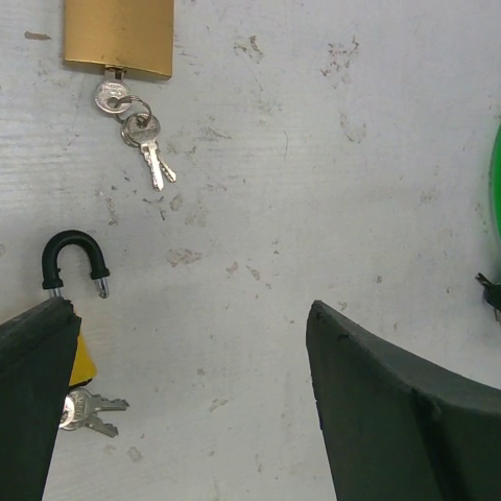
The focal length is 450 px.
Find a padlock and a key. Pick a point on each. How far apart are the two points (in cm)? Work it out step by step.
Padlock: pixel (118, 30), depth ~ 22.9 cm
Key: pixel (139, 127), depth ~ 25.0 cm
Difference across the image ~ 4.5 cm
Depth difference = 25.0 - 22.9 = 2.1 cm
Distance = sqrt(difference across the image**2 + depth difference**2) = sqrt(4.5**2 + 2.1**2) = 5.0 cm
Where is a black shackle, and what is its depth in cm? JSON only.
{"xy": [71, 237], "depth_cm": 23.6}
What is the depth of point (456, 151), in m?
0.356
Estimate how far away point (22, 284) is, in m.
0.238
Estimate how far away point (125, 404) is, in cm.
26.8
